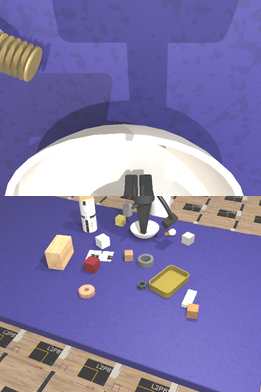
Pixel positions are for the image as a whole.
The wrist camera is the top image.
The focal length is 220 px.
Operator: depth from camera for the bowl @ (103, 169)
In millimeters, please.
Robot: 121 mm or so.
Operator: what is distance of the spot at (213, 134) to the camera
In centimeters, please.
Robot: Approximately 11.1 cm.
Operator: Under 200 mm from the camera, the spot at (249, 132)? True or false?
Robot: true
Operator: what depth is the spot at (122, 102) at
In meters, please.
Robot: I'd say 0.102 m.
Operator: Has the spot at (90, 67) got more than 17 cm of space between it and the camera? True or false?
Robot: false
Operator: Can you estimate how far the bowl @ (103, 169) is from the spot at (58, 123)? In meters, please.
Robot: Around 0.036 m, point to point.
